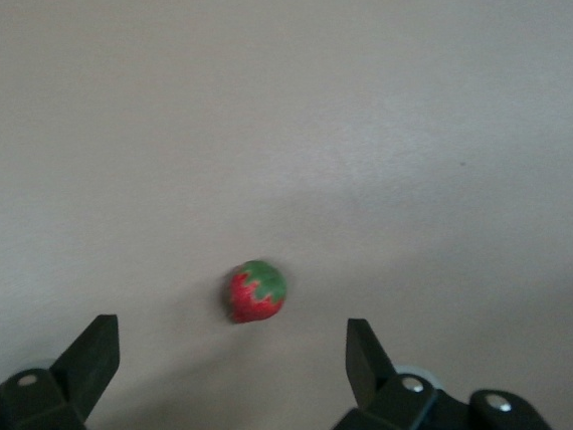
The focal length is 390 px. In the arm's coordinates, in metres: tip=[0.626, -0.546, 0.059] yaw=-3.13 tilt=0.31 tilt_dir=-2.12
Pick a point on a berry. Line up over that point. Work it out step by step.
Berry: at (257, 290)
Where the gripper would land: (222, 319)
Error right in the image ≈ 0.016 m
Error up in the image ≈ 0.018 m
Image right, in the arm's axes = (cos(yaw), sin(yaw)) = (cos(-3.13), sin(-3.13)) = (-1.000, -0.012)
Image up, in the arm's axes = (-sin(yaw), cos(yaw)) = (0.012, -1.000)
Move = error right × image right + error up × image up = 0.016 × (-1.000, -0.012) + 0.018 × (0.012, -1.000) = (-0.016, -0.018) m
New position = tip + move = (0.626, -0.546) + (-0.016, -0.018) = (0.610, -0.564) m
Length of the move = √((-0.016)² + (-0.018)²) = 0.024 m
Lined up to begin with (within 0.02 m)? 0.024 ≥ 0.02, so no
